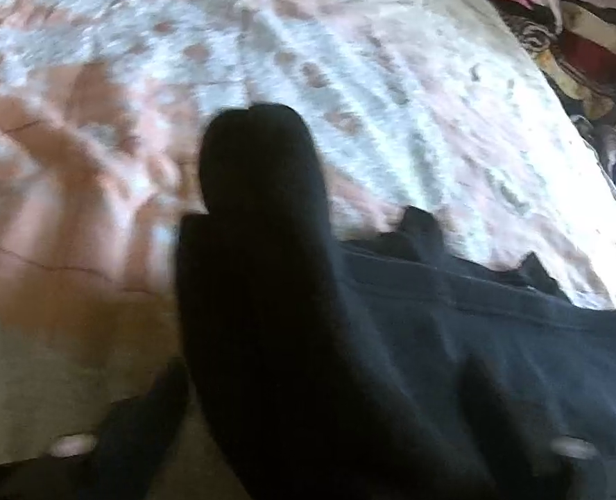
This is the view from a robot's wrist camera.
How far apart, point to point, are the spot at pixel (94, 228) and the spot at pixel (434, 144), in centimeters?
The distance is about 28.0 cm.
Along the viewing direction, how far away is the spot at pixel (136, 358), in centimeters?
About 14.0 cm.
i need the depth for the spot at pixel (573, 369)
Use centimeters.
The depth is 24.6 cm.
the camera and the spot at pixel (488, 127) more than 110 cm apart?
No.
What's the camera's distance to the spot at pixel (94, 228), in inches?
Maybe 5.9 in.
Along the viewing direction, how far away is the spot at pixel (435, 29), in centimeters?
It's about 60.5 cm away.
